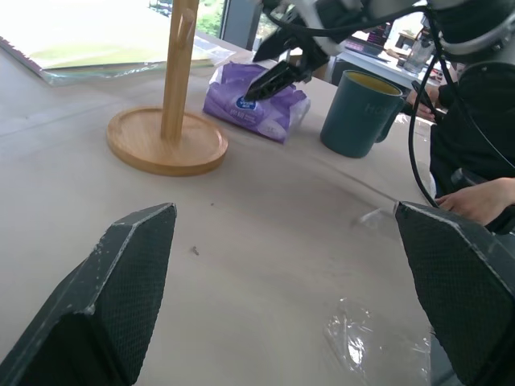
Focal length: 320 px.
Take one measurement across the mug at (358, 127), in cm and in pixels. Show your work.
Real span ≈ 11.3 cm
Edge pixels: (347, 157), (377, 77)
Apparent span = sqrt((377 - 347)^2 + (157 - 77)^2) = 85 px
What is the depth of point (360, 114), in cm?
38.5
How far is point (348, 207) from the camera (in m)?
0.326
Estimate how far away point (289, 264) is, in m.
0.240
